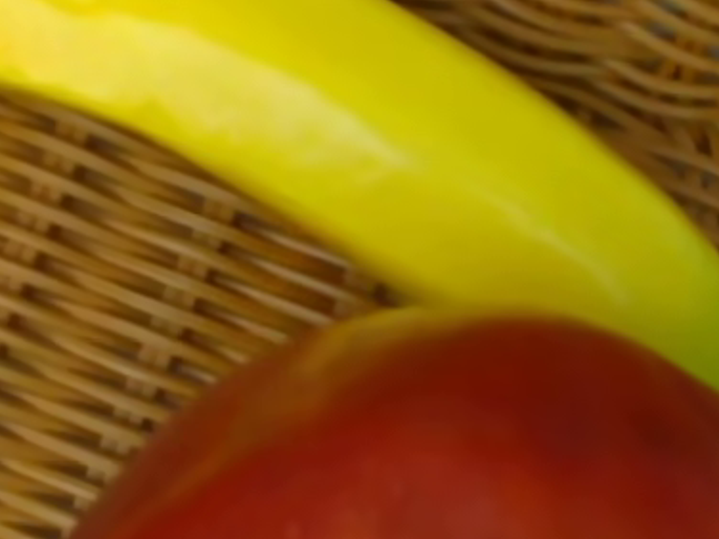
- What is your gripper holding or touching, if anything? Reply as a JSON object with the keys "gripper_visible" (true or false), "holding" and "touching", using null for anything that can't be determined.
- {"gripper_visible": false, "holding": null, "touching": null}
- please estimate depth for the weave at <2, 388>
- 0.184 m
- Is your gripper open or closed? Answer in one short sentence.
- I can't tell, because no part of my gripper is visible in the view.
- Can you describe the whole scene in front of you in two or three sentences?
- A long, curved yellow object that looks like a banana, turning greenish at one end, lies across a brown woven wicker surface. In front of it is a rounded, smooth red object that looks like a piece of fruit, with a yellowish patch near its upper edge. The view is very close up and somewhat blurry.
